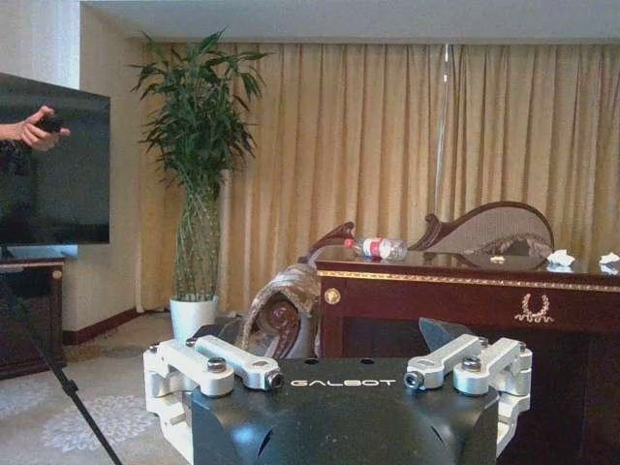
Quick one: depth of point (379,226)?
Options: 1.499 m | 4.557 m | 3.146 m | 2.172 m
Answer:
3.146 m
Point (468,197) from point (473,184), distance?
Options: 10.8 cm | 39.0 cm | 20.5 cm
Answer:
10.8 cm
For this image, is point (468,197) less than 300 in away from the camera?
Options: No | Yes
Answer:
Yes
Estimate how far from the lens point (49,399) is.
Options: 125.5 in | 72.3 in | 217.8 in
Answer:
72.3 in
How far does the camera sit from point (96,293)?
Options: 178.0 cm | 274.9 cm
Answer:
274.9 cm
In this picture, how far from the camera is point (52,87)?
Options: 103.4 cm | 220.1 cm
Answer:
220.1 cm
